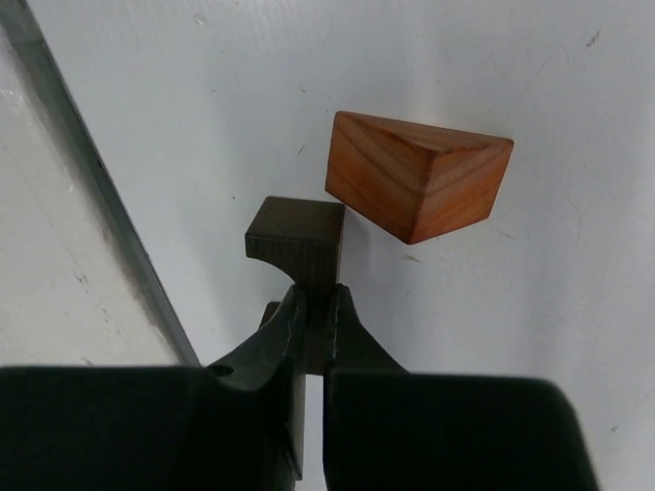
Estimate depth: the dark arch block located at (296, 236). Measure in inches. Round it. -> 5
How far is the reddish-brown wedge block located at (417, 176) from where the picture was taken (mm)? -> 113
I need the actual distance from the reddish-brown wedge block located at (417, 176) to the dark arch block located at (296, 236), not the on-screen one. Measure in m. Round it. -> 0.04
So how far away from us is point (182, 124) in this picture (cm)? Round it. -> 14
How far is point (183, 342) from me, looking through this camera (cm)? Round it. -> 20
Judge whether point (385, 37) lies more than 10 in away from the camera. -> nope
